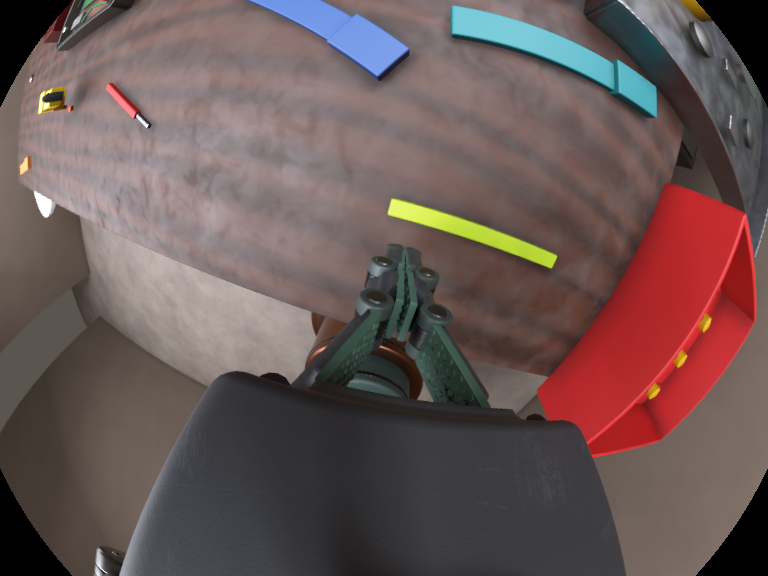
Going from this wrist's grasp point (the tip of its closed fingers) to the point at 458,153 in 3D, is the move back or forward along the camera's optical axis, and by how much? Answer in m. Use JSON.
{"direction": "forward", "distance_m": 0.024}

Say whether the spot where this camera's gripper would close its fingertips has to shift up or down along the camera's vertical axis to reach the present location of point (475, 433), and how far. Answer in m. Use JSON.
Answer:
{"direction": "down", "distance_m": 0.040}

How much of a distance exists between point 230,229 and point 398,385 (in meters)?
0.554

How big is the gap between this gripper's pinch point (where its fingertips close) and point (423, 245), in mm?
79

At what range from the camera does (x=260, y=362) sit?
1.444 metres

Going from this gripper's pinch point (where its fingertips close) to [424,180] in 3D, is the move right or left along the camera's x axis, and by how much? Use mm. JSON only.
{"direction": "right", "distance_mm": 25}

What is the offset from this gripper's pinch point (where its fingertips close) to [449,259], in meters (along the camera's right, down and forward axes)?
(0.053, -0.017, 0.073)

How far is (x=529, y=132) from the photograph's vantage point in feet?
0.572

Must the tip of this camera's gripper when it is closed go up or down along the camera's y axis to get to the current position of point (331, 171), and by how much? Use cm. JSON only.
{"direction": "up", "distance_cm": 9.3}

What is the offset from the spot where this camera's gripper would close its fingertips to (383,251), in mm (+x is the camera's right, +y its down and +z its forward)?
(-11, -24, 75)

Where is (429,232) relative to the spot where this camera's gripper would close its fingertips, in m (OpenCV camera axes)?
(0.031, -0.041, 0.062)

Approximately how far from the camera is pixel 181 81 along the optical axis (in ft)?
0.502

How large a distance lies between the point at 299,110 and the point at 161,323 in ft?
6.774

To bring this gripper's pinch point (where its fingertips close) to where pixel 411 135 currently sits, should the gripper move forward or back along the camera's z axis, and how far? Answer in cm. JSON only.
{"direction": "forward", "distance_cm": 2.0}

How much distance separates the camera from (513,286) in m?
0.251

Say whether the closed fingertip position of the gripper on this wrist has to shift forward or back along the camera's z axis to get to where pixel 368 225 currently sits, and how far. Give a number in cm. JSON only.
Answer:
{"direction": "forward", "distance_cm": 6.3}

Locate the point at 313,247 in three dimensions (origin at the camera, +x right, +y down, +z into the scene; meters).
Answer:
(-0.071, -0.041, 0.247)

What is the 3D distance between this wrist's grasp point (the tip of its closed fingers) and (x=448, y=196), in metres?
0.095

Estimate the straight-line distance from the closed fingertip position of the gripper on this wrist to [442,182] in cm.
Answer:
9.9

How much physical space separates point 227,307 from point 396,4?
1.479 metres
